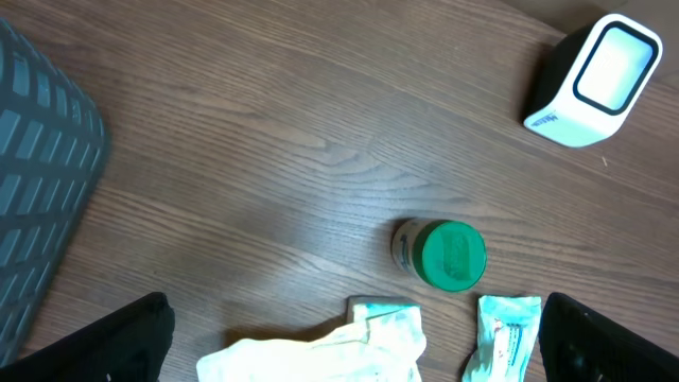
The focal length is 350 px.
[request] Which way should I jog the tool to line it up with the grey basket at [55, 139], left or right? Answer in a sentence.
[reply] Pretty sure it's left.
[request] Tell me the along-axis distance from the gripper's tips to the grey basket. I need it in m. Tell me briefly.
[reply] 0.148 m ahead.
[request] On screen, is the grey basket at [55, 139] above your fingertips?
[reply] Yes.
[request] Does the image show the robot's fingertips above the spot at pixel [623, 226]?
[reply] No.
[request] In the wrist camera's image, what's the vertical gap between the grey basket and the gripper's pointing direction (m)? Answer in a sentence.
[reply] Offset is 0.004 m up.
